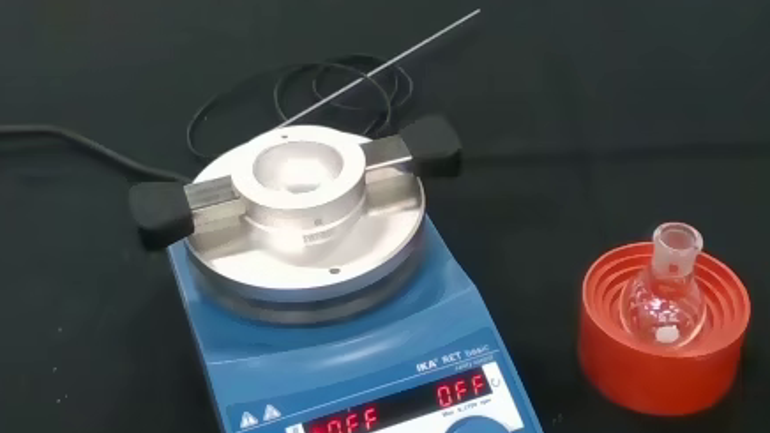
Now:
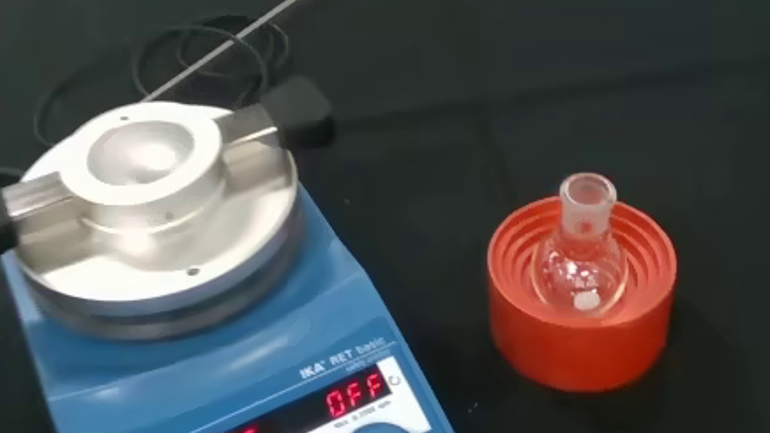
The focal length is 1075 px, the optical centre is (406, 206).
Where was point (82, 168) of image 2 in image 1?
[248, 174]
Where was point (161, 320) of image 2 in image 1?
[304, 309]
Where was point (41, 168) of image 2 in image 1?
[212, 172]
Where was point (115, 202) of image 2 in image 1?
[275, 205]
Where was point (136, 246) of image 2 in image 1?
[288, 245]
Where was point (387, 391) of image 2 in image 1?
[488, 390]
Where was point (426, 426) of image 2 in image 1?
[519, 424]
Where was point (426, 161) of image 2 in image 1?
[529, 201]
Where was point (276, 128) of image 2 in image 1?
[411, 157]
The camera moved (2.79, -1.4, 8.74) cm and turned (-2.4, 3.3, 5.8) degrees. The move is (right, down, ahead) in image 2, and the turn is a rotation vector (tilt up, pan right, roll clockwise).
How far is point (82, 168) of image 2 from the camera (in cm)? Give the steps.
Match in image 1: (248, 174)
Lens distortion: small
Corrected for the turn = (248, 174) rotated by (2.4, -3.3, -5.8) degrees = (179, 148)
Shift in x = 179 − 82 = 97 px
Pixels from centre = 179 − 406 = -227 px
Depth = (focal length × move right − pixels from centre × move ahead) ÷ shift = (1075 × 2.79 − (-227) × 8.74) ÷ 97 = (2999.25 − (-1983.98)) ÷ 97 = 4983.23 ÷ 97 = 51.4 cm
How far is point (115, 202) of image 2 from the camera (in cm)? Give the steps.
Match in image 1: (275, 205)
Lens distortion: small
Corrected for the turn = (275, 205) rotated by (2.4, -3.3, -5.8) degrees = (210, 176)
Shift in x = 210 − 115 = 95 px
Pixels from centre = 210 − 406 = -196 px
Depth = (focal length × move right − pixels from centre × move ahead) ÷ shift = (1075 × 2.79 − (-196) × 8.74) ÷ 95 = (2999.25 − (-1713.04)) ÷ 95 = 4712.29 ÷ 95 = 49.6 cm
